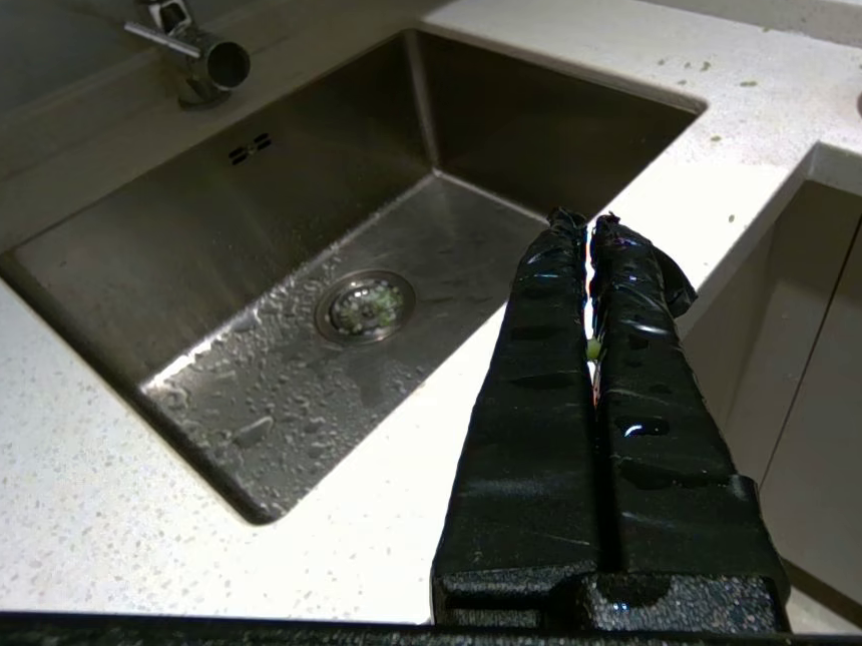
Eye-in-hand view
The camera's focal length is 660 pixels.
The horizontal direction the faucet at pixel <207, 58> must move in the image to reach the sink drain at pixel <368, 301> is right.
In this shot, the vertical image direction of the faucet at pixel <207, 58> with respect to the sink drain at pixel <368, 301> is up.
